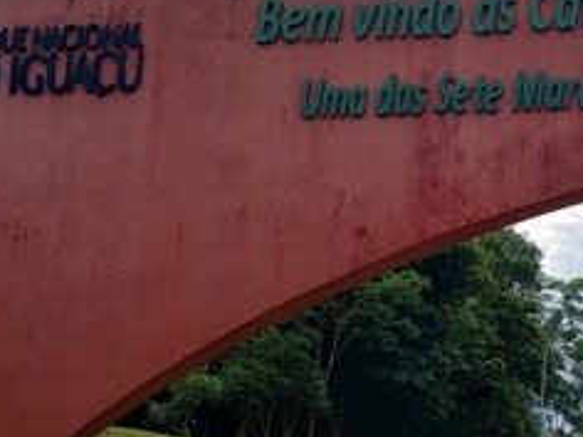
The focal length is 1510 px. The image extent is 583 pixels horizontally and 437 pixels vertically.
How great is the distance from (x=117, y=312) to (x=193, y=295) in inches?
24.4

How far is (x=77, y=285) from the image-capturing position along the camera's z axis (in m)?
11.8

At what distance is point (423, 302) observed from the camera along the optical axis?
38.7 metres

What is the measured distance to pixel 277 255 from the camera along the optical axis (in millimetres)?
11343

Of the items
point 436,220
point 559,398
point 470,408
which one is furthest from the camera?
point 559,398

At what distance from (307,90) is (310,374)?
22614mm

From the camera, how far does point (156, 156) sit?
11.8 meters

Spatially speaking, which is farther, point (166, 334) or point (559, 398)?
point (559, 398)

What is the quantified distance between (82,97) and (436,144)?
116 inches

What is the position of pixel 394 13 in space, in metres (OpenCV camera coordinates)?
(0.78, -1.57, 11.47)

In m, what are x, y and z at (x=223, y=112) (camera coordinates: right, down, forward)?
(-0.53, -0.83, 11.75)

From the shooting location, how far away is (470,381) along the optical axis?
141 ft

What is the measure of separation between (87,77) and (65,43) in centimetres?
38

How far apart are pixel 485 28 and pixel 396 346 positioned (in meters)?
26.6

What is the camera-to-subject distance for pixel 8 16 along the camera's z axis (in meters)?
12.5

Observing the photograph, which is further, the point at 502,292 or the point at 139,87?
the point at 502,292

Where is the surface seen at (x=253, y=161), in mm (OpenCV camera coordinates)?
(-292, -436, 11570)

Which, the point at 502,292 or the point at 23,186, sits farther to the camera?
the point at 502,292

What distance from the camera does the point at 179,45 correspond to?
12.0 meters

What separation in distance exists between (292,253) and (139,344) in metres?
1.36

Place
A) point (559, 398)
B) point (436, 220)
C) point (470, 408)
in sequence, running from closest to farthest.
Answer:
point (436, 220)
point (470, 408)
point (559, 398)

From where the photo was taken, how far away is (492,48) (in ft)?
36.7

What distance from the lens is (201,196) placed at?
11626 mm
